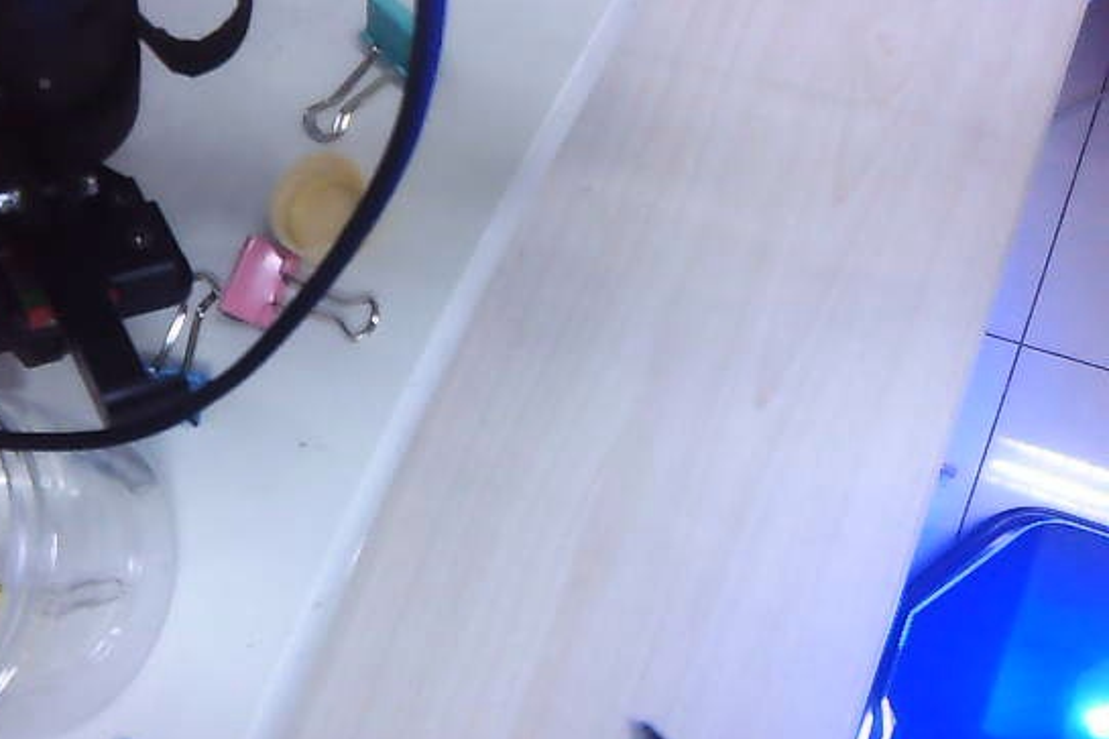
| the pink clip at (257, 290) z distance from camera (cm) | 28.6 |
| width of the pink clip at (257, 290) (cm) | 1.8 |
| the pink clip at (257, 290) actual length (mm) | 25 |
